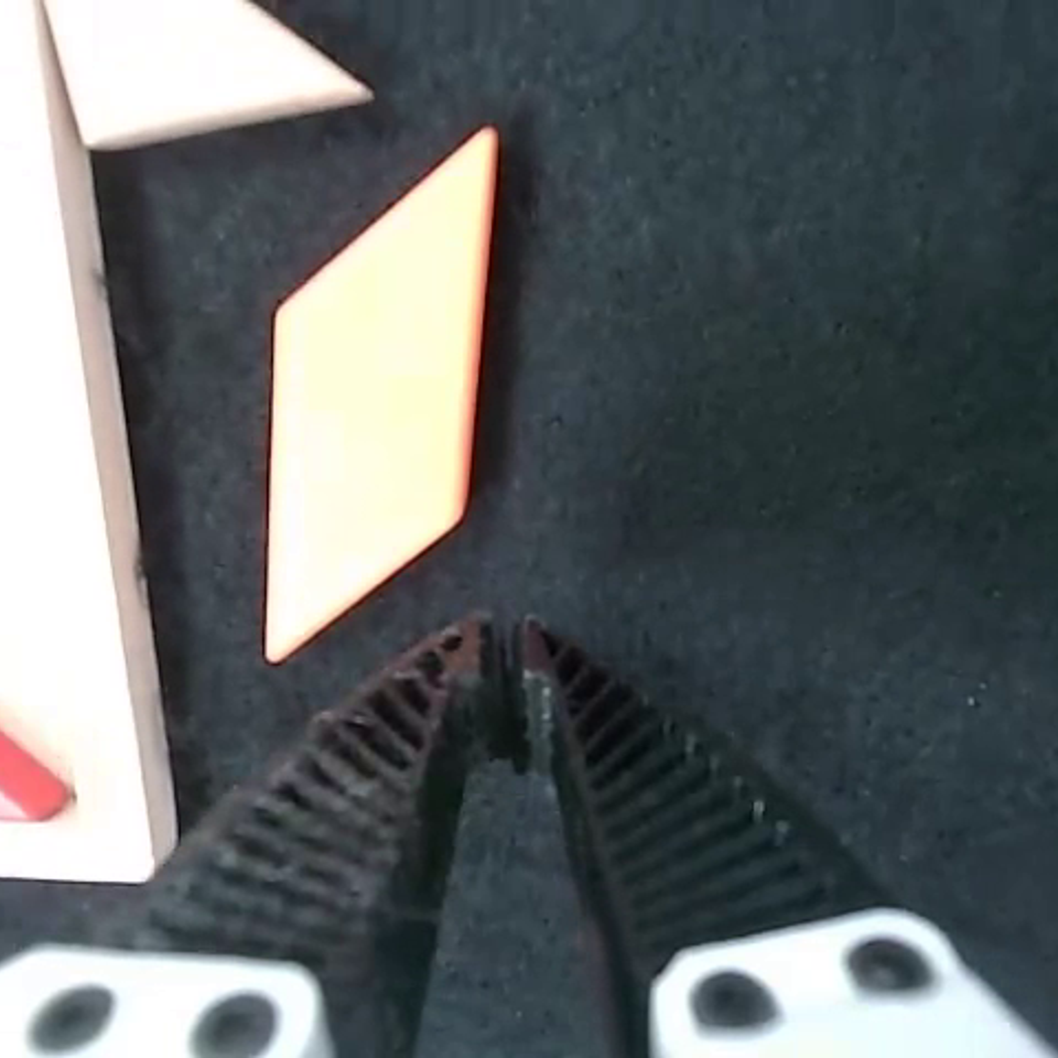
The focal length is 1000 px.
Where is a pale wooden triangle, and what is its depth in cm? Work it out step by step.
Pixel: (192, 67)
Edge pixels: (62, 74), (351, 74)
Span in the image = 351 - 62 = 289 px
Actual span: about 3.5 cm
Depth = focal length * actual span / span in the image = 1000 * 3.5 / 289 = 12.1 cm
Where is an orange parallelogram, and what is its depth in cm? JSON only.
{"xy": [378, 397], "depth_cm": 12.9}
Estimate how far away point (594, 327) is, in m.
0.14
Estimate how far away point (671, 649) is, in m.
0.15
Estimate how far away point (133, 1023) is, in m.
0.07
